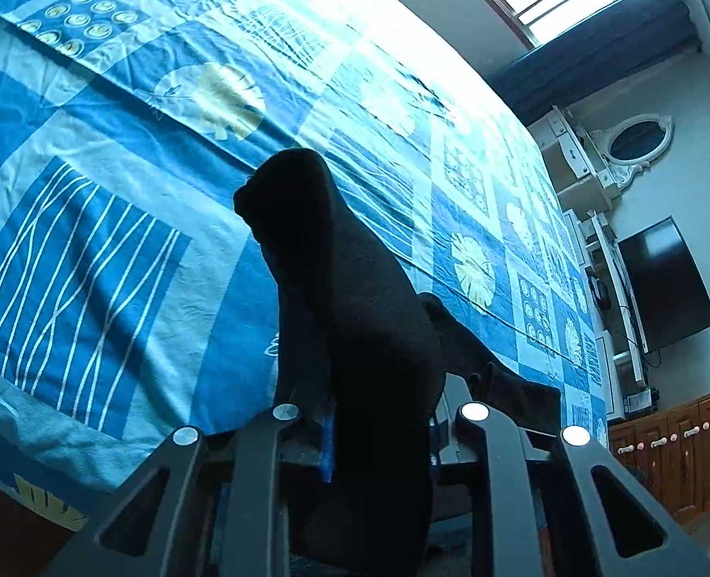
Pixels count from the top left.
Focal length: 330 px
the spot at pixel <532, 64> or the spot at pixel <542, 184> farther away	The spot at pixel <532, 64>
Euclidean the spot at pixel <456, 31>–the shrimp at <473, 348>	Shrimp not found
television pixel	<664, 284>
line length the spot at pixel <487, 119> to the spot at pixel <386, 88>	2 ft
